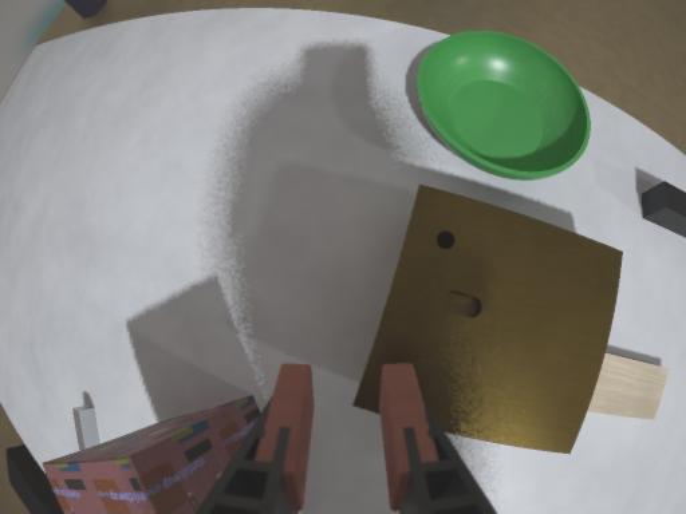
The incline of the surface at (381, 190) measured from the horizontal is 0 deg.
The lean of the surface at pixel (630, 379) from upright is 90 deg.
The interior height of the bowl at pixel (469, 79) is 26 mm.
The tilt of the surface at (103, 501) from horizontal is 0 deg.
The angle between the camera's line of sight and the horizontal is 77 deg.
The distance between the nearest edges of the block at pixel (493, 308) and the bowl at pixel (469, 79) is 23 mm.
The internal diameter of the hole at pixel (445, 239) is 7 mm.
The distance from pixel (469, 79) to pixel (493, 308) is 145 mm.
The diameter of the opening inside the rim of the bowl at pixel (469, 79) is 96 mm.
